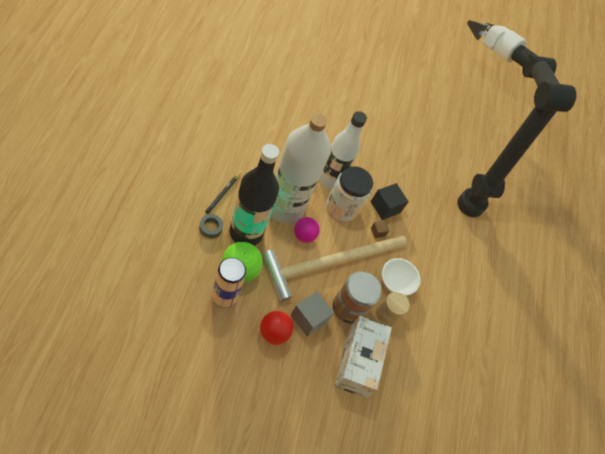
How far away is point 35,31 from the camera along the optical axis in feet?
4.72

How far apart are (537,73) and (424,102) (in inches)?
13.60

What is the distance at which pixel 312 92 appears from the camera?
60.75 inches

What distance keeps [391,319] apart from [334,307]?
0.12 metres

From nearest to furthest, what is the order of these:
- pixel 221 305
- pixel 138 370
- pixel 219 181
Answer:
pixel 138 370 → pixel 221 305 → pixel 219 181

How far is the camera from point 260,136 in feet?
4.71

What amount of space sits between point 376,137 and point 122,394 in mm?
861

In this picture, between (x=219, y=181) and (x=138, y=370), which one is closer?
(x=138, y=370)

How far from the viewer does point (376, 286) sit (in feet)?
3.88

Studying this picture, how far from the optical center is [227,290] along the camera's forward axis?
1124mm

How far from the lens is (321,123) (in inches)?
42.87

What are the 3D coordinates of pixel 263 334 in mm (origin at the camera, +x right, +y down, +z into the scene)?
(-76, 209, 1156)

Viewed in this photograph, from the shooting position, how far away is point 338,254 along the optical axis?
129.8 cm

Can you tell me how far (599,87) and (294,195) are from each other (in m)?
1.12

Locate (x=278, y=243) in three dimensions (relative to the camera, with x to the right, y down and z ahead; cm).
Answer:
(-5.3, 3.6, 130.6)

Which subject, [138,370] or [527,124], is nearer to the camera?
[138,370]

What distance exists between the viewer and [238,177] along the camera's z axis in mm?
1357

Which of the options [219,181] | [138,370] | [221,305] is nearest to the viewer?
[138,370]

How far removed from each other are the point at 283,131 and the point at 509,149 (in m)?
0.52

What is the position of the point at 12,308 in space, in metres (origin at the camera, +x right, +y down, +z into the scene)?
(-0.548, 0.154, 1.111)

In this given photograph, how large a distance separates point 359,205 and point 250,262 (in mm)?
287

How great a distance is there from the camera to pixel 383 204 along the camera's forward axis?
136.6 centimetres
